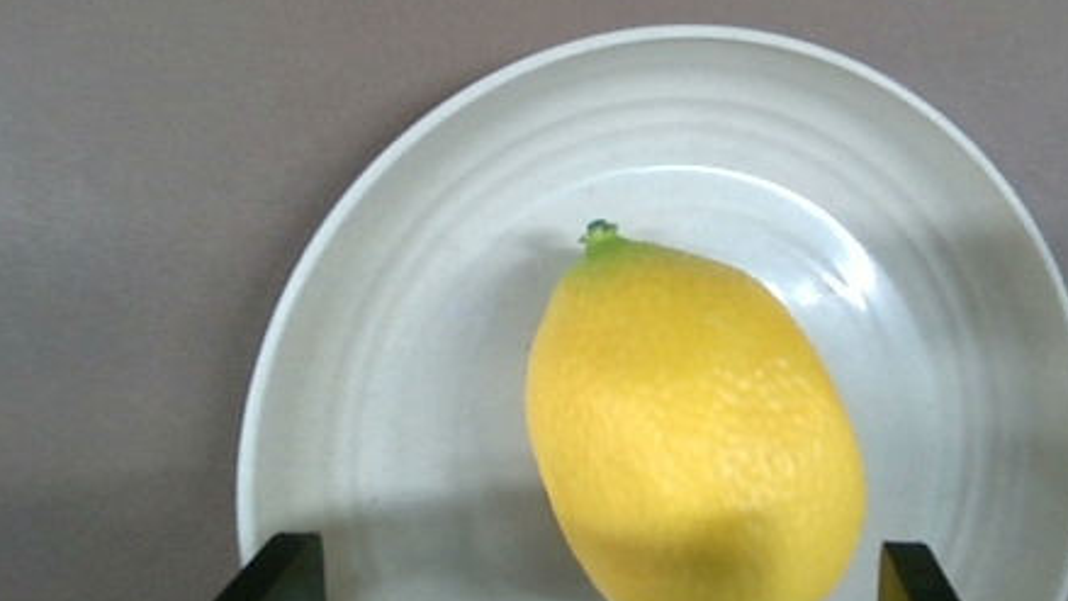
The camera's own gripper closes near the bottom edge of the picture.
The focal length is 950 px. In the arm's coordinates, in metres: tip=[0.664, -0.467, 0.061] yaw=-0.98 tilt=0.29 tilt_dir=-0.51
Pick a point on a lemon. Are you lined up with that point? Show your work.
Lemon: pixel (694, 448)
Where the gripper would land: (589, 563)
Error right in the picture: about 0.016 m
Error up in the picture: about 0.024 m
Picture right, in the arm's axes = (cos(yaw), sin(yaw)) = (cos(-0.98), sin(-0.98)) = (0.557, -0.830)
Picture up, in the arm's axes = (-sin(yaw), cos(yaw)) = (0.830, 0.557)
Move = error right * picture right + error up * picture up = 0.016 * (0.557, -0.830) + 0.024 * (0.830, 0.557) = (0.029, 0.000) m
Goal = tip + move = (0.664, -0.467) + (0.029, 0.000) = (0.693, -0.467) m
Distance to move = sqrt(0.029^2 + 0.000^2) = 0.029 m
Lined up (within 0.02 m)? 0.029 >= 0.02, so no
